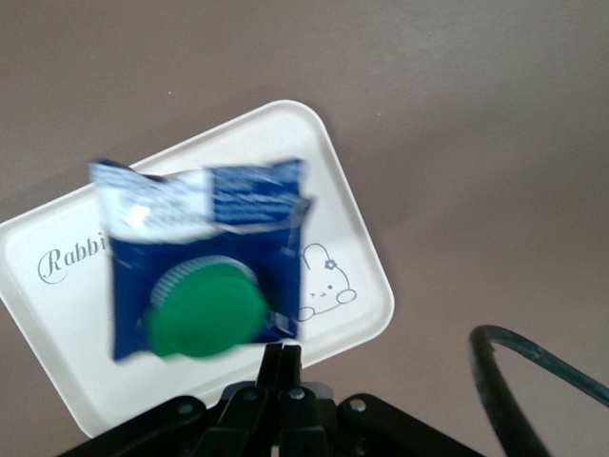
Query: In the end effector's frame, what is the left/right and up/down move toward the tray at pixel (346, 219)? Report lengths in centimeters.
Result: 4.7 to the right and 5.1 up
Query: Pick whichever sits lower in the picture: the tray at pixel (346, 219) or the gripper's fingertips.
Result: the gripper's fingertips
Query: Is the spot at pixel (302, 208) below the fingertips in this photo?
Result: no
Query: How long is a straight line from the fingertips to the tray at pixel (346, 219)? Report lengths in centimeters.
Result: 17.4
